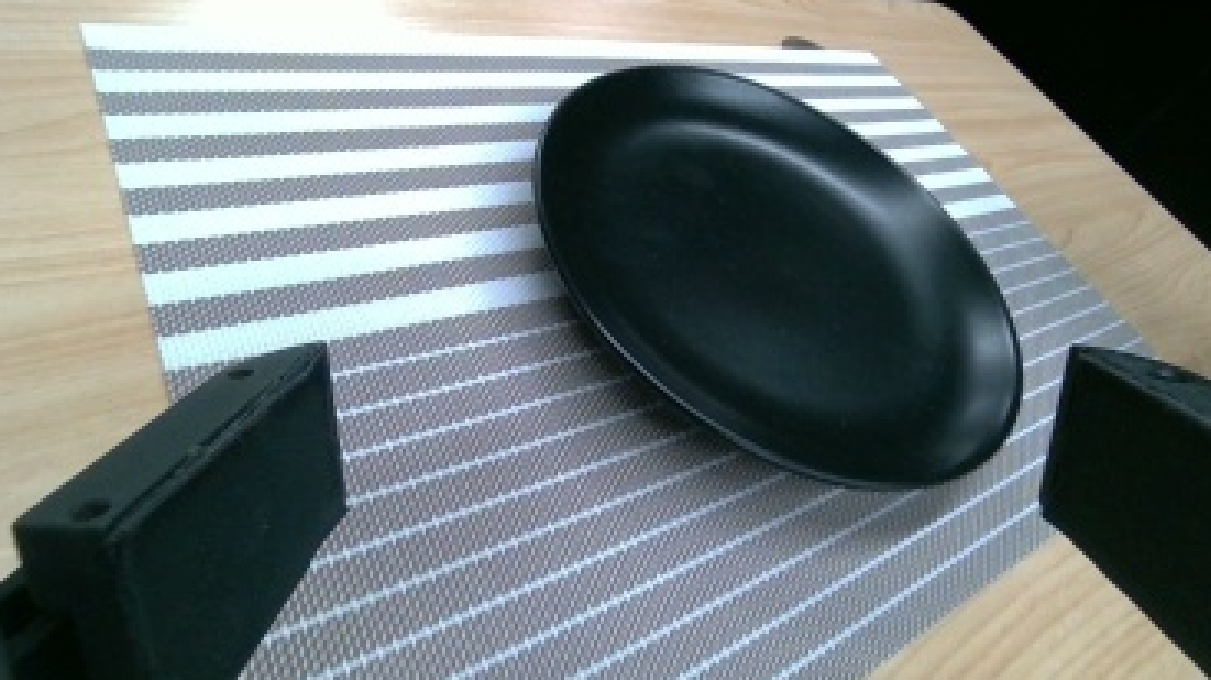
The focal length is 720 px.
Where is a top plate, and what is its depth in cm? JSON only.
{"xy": [773, 272], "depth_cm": 29.8}
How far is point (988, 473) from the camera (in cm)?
28.7
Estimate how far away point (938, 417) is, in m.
0.269
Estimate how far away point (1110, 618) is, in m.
0.265
